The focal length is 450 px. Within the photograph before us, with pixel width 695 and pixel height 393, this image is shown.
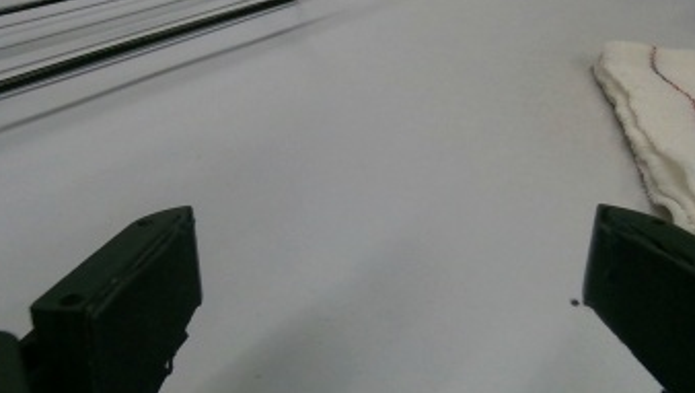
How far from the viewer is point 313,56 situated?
24.4 centimetres

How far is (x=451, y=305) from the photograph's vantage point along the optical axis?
0.516 feet

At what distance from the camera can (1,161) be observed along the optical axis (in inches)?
6.78

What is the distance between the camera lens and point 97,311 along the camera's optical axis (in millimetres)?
60

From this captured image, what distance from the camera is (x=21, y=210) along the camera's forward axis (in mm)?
159

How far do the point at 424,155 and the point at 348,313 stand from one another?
0.286 ft

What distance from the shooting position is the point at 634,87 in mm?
241

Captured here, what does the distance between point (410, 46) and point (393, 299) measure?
0.166 m

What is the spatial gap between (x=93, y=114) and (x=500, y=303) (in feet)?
0.612

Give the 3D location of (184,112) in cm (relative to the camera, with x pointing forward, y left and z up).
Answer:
(20.3, 7.5, 3.9)

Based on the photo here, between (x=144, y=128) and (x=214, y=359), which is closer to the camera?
(x=214, y=359)

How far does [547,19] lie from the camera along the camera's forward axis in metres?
0.309

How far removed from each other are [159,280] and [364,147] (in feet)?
0.455

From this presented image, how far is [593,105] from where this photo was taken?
24.8 cm

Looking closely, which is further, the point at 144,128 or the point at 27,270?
the point at 144,128

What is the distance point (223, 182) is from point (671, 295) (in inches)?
5.93

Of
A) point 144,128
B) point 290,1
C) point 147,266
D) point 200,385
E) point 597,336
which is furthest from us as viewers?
point 290,1

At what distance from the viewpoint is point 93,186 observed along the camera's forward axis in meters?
0.170

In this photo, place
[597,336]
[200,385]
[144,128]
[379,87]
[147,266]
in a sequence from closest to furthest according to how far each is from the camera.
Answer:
1. [147,266]
2. [200,385]
3. [597,336]
4. [144,128]
5. [379,87]

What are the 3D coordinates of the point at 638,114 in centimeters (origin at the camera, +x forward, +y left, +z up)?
(22.8, -14.9, 4.2)

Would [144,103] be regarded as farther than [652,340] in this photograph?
Yes

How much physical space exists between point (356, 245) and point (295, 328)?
0.129 feet

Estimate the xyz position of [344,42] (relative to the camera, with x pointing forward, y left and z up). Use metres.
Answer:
(0.257, 0.002, 0.089)
